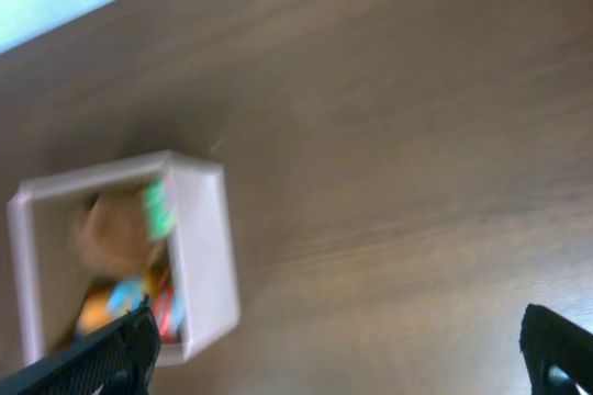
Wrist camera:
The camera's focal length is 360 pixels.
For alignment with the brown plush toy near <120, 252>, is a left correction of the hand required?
Yep

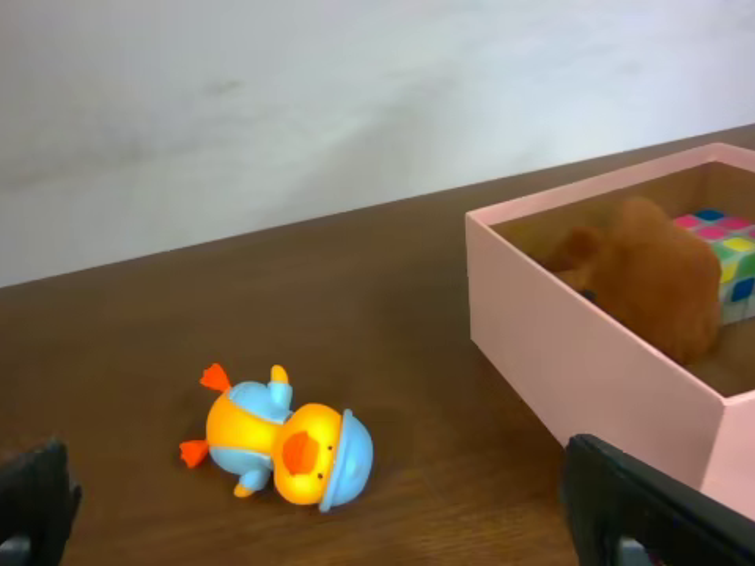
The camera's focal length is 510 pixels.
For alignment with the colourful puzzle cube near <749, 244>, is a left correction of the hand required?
Nope

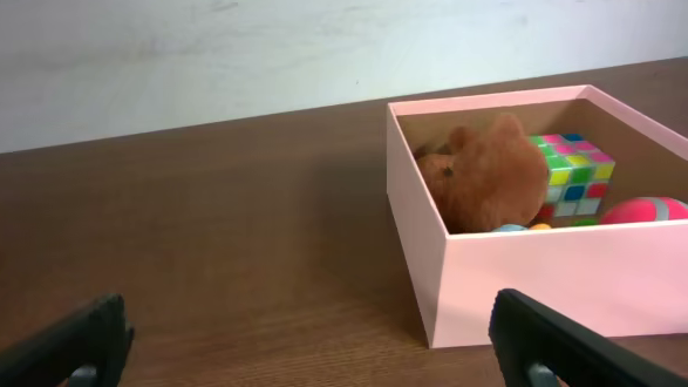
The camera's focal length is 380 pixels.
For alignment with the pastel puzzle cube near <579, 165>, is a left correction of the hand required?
Nope

